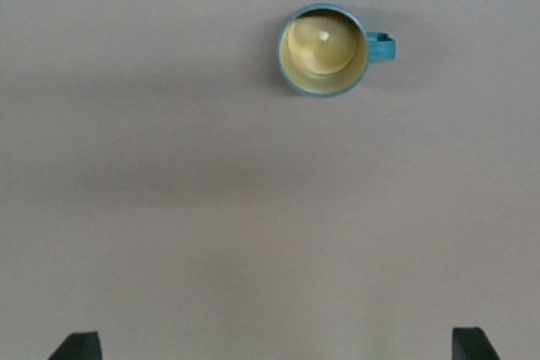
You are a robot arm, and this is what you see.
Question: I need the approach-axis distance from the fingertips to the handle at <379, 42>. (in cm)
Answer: 42.8 cm forward.

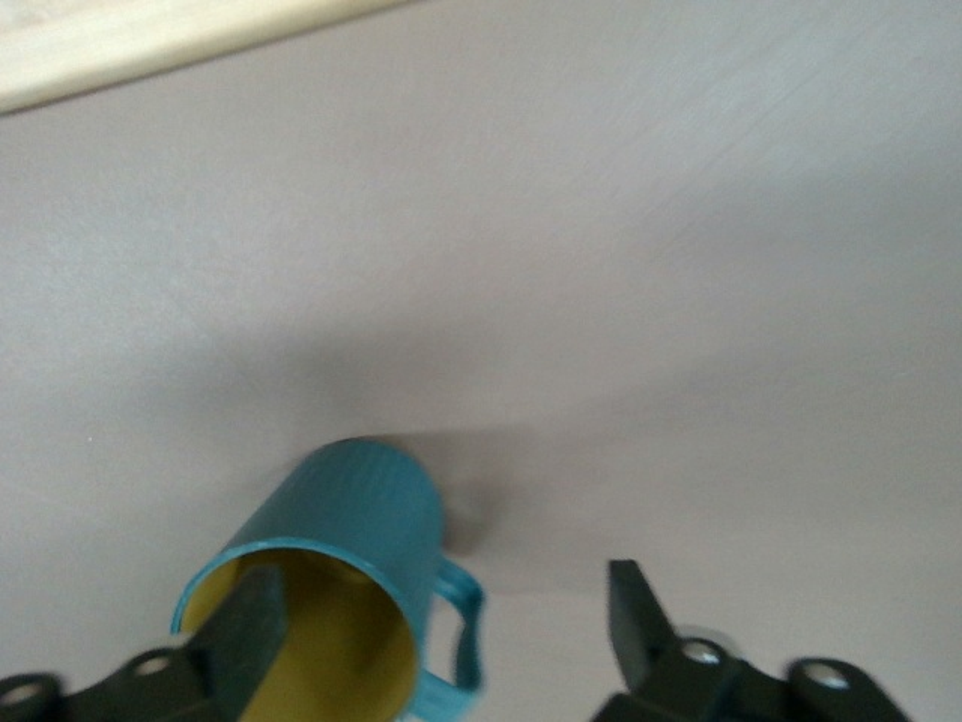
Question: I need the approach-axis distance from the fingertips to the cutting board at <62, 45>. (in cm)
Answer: 8.9 cm forward.

